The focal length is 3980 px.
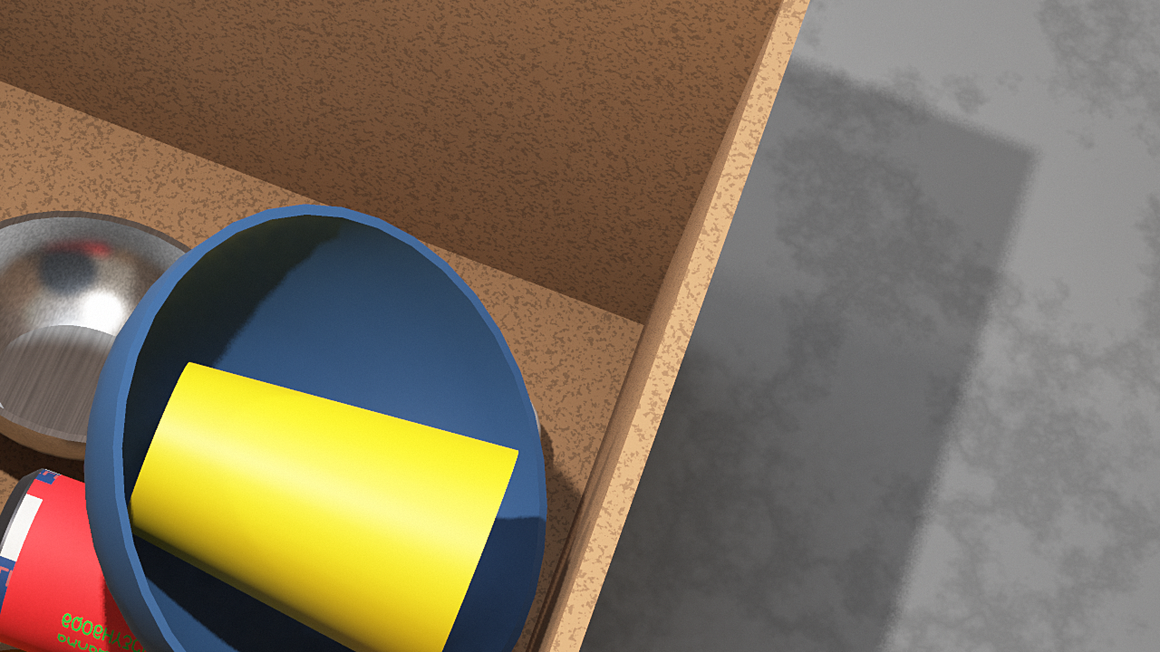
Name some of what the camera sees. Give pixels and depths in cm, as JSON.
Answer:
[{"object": "cup", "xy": [321, 507], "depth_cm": 108.4}]

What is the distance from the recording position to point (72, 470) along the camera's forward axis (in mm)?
1286

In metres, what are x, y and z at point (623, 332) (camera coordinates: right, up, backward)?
(0.015, -0.002, -1.351)

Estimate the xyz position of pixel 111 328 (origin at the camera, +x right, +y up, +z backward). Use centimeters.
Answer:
(-15.5, -0.1, -131.0)

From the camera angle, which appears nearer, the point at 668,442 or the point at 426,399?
the point at 426,399

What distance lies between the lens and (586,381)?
1.339 meters

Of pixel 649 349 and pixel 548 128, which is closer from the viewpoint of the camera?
pixel 649 349

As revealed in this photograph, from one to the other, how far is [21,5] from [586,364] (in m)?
0.223

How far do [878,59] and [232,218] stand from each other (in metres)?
0.248

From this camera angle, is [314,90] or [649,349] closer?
[649,349]

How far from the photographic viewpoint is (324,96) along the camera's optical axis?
4.262ft

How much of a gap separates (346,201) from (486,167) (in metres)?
0.065

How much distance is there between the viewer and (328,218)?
1.131 meters

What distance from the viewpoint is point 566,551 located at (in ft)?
4.080

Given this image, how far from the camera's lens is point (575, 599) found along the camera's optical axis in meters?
1.055

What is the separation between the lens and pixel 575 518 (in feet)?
4.257

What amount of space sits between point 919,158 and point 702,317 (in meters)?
0.108

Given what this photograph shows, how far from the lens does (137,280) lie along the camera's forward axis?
1312 millimetres
